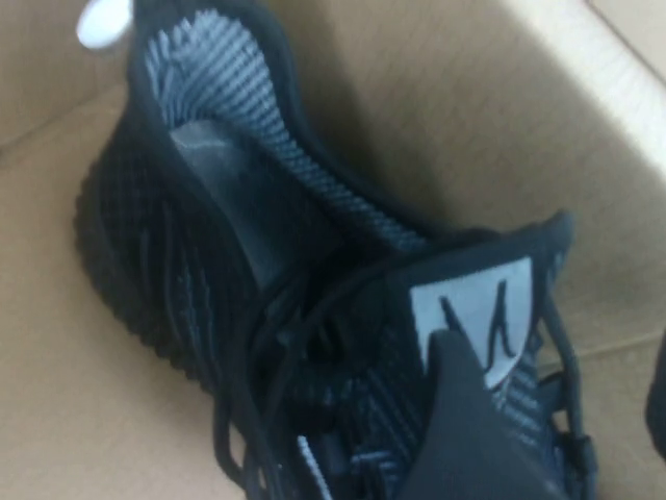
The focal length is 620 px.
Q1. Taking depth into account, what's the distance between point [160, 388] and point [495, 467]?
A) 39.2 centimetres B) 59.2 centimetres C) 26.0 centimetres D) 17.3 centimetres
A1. D

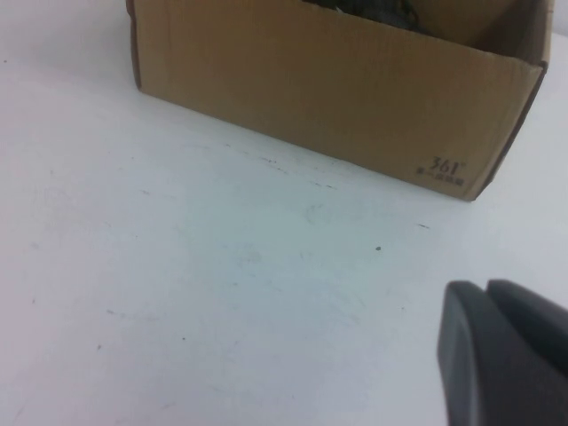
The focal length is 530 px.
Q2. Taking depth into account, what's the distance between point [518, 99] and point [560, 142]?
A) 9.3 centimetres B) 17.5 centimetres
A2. B

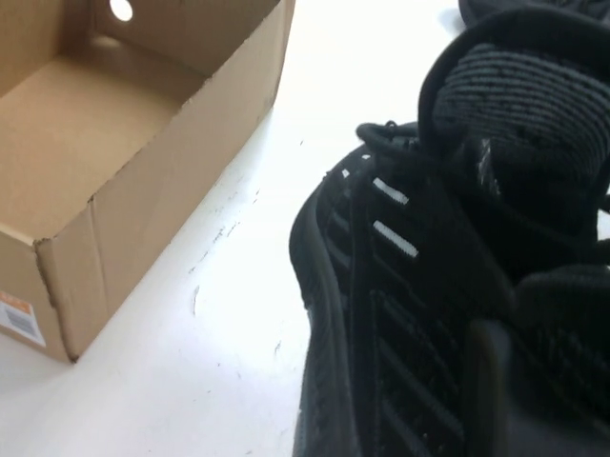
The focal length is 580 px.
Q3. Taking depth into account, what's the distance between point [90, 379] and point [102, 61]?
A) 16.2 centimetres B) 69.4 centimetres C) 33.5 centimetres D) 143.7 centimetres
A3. C

